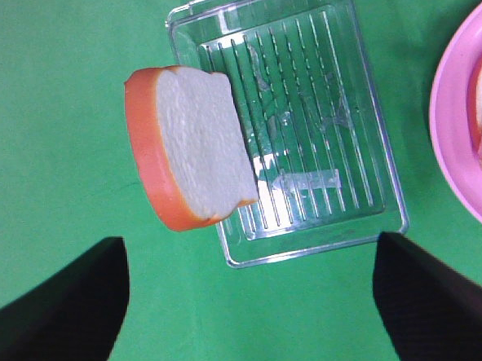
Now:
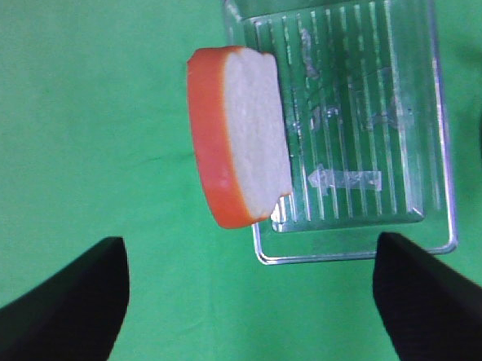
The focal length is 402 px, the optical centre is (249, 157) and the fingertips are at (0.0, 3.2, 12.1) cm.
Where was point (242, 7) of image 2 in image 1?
[193, 34]
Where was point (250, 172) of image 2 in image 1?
[193, 175]
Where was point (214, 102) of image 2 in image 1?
[147, 114]
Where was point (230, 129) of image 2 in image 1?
[164, 136]
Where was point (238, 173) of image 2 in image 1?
[176, 176]
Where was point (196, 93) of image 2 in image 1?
[131, 108]
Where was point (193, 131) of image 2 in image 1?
[132, 143]
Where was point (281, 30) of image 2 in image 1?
[232, 51]
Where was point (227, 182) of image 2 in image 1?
[166, 186]
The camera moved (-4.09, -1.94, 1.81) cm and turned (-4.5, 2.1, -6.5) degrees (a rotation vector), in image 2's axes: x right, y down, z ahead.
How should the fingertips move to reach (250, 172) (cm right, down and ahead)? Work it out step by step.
Match in image 1: (193, 175)
Lens distortion: small
Without the rotation = (193, 175) rotated by (4.5, -2.1, 6.5) degrees = (178, 136)
Parallax in x = 178 - 250 = -72 px
Pixels from centre = 178 - 249 = -71 px
Depth = (focal length × move right - pixels from centre × move ahead) / parallax = (402 × (-4.09) - (-71) × 1.81) / (-72) = (-1644.18 - (-128.51)) / (-72) = -1515.67 / (-72) = 21.1 cm
Right of the camera = (x - centre x) × depth / focal length = (250 - 249) × 21.1 / 402 = 0.1 cm
Down from the camera = (y - centre y) × depth / focal length = (172 - 157) × 21.1 / 402 = 0.8 cm
Offset = (right, down, depth) - fingertips = (0.1, 0.8, 21.1) - (0.0, 3.2, 12.1) = (0.1, -2.4, 9.0) cm
Would the fingertips close on that exact spot? no
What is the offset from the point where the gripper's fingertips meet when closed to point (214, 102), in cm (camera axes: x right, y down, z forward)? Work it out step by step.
Match in image 1: (147, 114)
Lens distortion: small
Without the rotation = (147, 114) rotated by (4.5, -2.1, 6.5) degrees = (137, 69)
Parallax in x = 137 - 214 = -77 px
Pixels from centre = 137 - 249 = -112 px
Depth = (focal length × move right - pixels from centre × move ahead) / parallax = (402 × (-4.09) - (-112) × 1.81) / (-77) = (-1644.18 - (-202.72)) / (-77) = -1441.46 / (-77) = 18.7 cm
Right of the camera = (x - centre x) × depth / focal length = (214 - 249) × 18.7 / 402 = -1.6 cm
Down from the camera = (y - centre y) × depth / focal length = (102 - 157) × 18.7 / 402 = -2.6 cm
Offset = (right, down, depth) - fingertips = (-1.6, -2.6, 18.7) - (0.0, 3.2, 12.1) = (-1.6, -5.8, 6.6) cm
Would the fingertips close on that exact spot? no
